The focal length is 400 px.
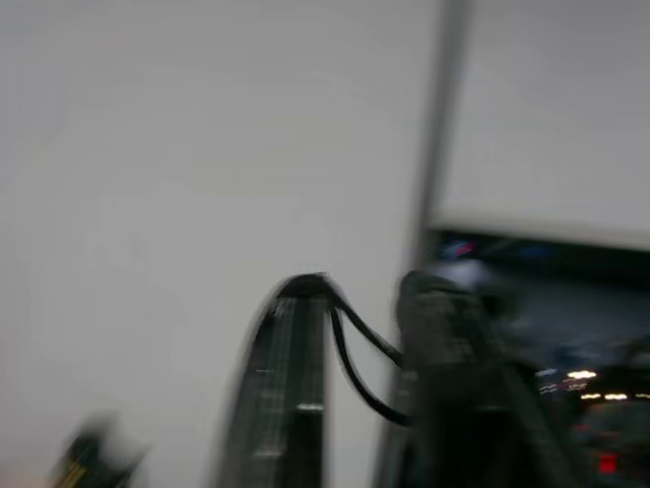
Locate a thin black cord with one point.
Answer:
(346, 360)

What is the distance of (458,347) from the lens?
0.07 m

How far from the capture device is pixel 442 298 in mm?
80
